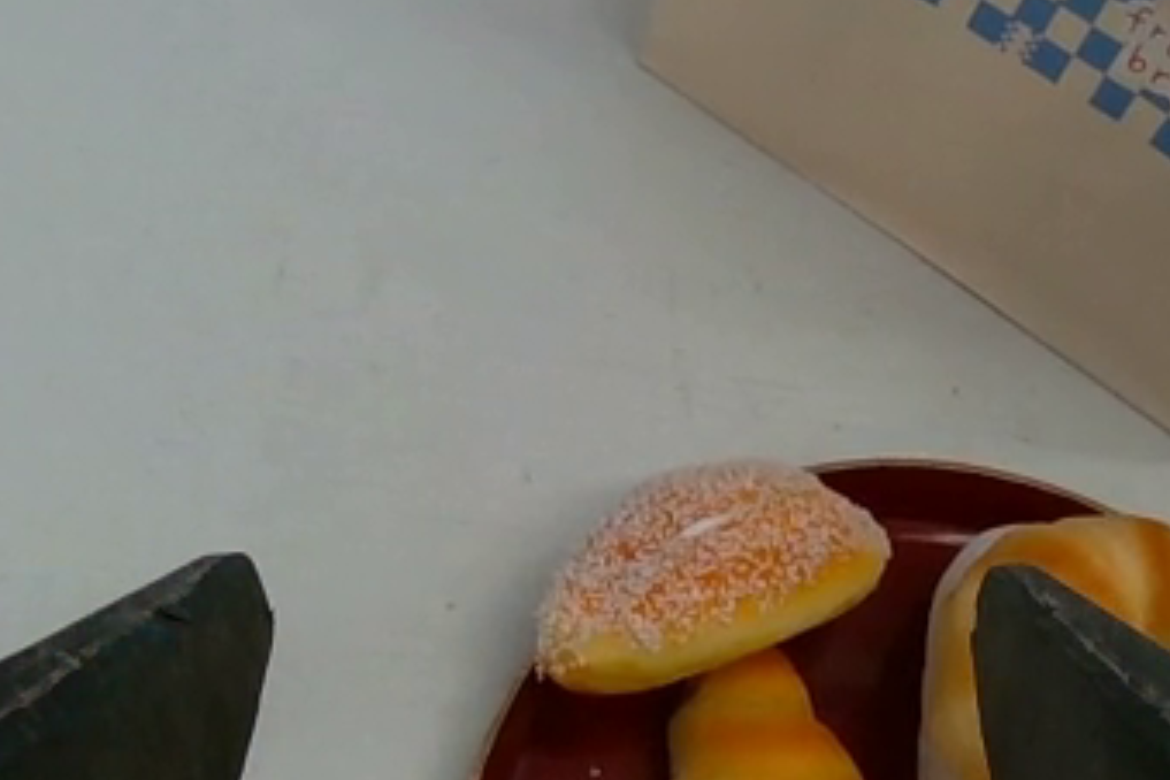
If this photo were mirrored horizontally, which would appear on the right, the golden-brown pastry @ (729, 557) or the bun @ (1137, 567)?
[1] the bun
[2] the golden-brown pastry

[2] the golden-brown pastry

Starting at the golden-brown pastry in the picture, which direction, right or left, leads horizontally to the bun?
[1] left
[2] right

[2] right

